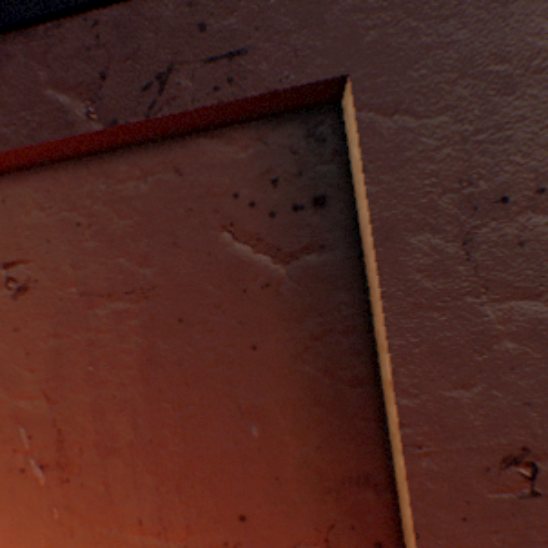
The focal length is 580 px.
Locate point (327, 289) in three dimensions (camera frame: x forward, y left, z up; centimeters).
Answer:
(159, -13, -5)

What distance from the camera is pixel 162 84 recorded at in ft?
4.26

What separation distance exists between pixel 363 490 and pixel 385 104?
3.33ft

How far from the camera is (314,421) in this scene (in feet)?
5.33

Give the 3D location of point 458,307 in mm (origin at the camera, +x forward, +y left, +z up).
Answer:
(1301, -377, -75)

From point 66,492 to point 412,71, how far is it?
1.48 metres

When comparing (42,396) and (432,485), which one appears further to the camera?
(42,396)

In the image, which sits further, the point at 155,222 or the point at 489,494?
the point at 155,222

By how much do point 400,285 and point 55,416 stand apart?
107 centimetres

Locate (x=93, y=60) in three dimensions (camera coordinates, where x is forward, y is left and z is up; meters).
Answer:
(1.30, 0.42, 0.49)

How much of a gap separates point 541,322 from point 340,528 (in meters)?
0.79

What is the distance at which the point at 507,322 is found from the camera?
1298 millimetres

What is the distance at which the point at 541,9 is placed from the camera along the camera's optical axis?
1251 millimetres

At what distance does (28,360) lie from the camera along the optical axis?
166 cm

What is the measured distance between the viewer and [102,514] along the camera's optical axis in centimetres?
168

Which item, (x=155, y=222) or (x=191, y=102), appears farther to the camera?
(x=155, y=222)

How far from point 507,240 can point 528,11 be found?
447 millimetres

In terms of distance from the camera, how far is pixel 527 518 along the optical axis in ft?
4.35

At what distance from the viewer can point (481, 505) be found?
52.3 inches

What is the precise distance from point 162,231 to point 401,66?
73 cm

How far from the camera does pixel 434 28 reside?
4.14 feet
